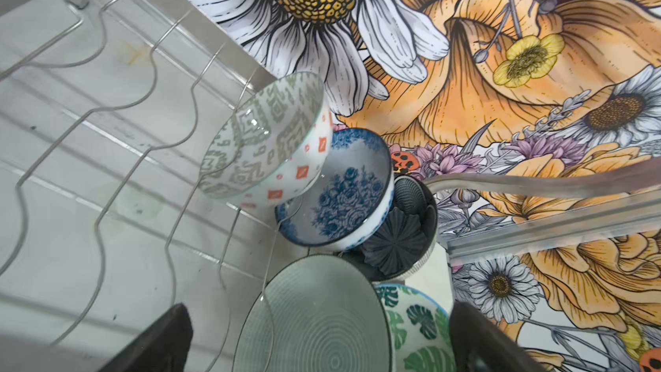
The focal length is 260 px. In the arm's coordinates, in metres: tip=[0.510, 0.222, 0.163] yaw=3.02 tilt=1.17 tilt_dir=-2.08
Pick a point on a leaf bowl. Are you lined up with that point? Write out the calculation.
Leaf bowl: at (420, 326)
Spot straight below the gripper: (178, 332)
Offset right in the picture ≈ 0.169 m
Offset up in the picture ≈ 0.004 m
Picture right, in the arm's axes = (cos(yaw), sin(yaw)) = (cos(3.02), sin(3.02)) = (-0.993, 0.121)
Picture up, in the arm's axes = (-sin(yaw), cos(yaw)) = (-0.121, -0.993)
Move = offset right × picture right + offset up × picture up = 0.169 × (-0.993, 0.121) + 0.004 × (-0.121, -0.993) = (-0.168, 0.016) m
New position = tip + move = (0.510, 0.222) + (-0.168, 0.016) = (0.342, 0.238) m
Distance to move = √((-0.168)² + 0.016²) = 0.169 m
Lined up (within 0.02 m)? 0.169 ≥ 0.02, so no
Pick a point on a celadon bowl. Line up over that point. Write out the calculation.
Celadon bowl: at (318, 335)
Spot straight below the gripper: (178, 332)
Offset right in the picture ≈ 0.070 m
Offset up in the picture ≈ -0.003 m
Picture right, in the arm's axes = (cos(yaw), sin(yaw)) = (cos(3.02), sin(3.02)) = (-0.993, 0.121)
Picture up, in the arm's axes = (-sin(yaw), cos(yaw)) = (-0.121, -0.993)
Move = offset right × picture right + offset up × picture up = 0.070 × (-0.993, 0.121) + (-0.003) × (-0.121, -0.993) = (-0.069, 0.011) m
New position = tip + move = (0.510, 0.222) + (-0.069, 0.011) = (0.441, 0.233) m
Distance to move = √((-0.069)² + 0.011²) = 0.070 m
Lined up before the move (within 0.02 m)? 0.070 ≥ 0.02, so no
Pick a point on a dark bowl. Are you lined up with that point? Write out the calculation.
Dark bowl: at (404, 240)
Spot straight below the gripper: (178, 332)
Offset right in the picture ≈ 0.189 m
Offset up in the picture ≈ 0.080 m
Picture right, in the arm's axes = (cos(yaw), sin(yaw)) = (cos(3.02), sin(3.02)) = (-0.993, 0.121)
Picture up, in the arm's axes = (-sin(yaw), cos(yaw)) = (-0.121, -0.993)
Move = offset right × picture right + offset up × picture up = 0.189 × (-0.993, 0.121) + 0.080 × (-0.121, -0.993) = (-0.197, -0.057) m
New position = tip + move = (0.510, 0.222) + (-0.197, -0.057) = (0.313, 0.165) m
Distance to move = √((-0.197)² + (-0.057)²) = 0.205 m
Lined up (within 0.02 m)? 0.205 ≥ 0.02, so no
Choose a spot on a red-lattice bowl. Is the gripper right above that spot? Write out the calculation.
Red-lattice bowl: at (264, 146)
Spot straight below the gripper: (178, 332)
Offset right in the picture ≈ 0.030 m
Offset up in the picture ≈ 0.145 m
Picture right, in the arm's axes = (cos(yaw), sin(yaw)) = (cos(3.02), sin(3.02)) = (-0.993, 0.121)
Picture up, in the arm's axes = (-sin(yaw), cos(yaw)) = (-0.121, -0.993)
Move = offset right × picture right + offset up × picture up = 0.030 × (-0.993, 0.121) + 0.145 × (-0.121, -0.993) = (-0.047, -0.140) m
New position = tip + move = (0.510, 0.222) + (-0.047, -0.140) = (0.463, 0.082) m
Distance to move = √((-0.047)² + (-0.140)²) = 0.148 m
Lined up (within 0.02 m)? 0.148 ≥ 0.02, so no
